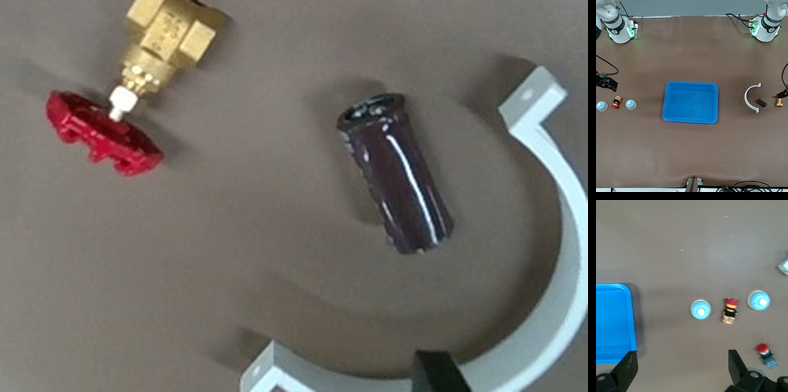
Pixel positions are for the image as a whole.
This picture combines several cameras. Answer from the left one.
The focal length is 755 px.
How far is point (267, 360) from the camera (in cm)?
35.0
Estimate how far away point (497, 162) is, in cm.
32.4
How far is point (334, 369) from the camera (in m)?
0.365
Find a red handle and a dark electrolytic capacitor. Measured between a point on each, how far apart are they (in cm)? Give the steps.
Red handle: at (97, 127), depth ≈ 29.3 cm
Dark electrolytic capacitor: at (394, 173), depth ≈ 30.1 cm
Gap in the image plane ≈ 11.9 cm
Depth gap = 30.1 − 29.3 = 0.8 cm
Total distance = √(gap in the image plane² + depth gap²) = √(11.9² + 0.8²) = 11.9 cm
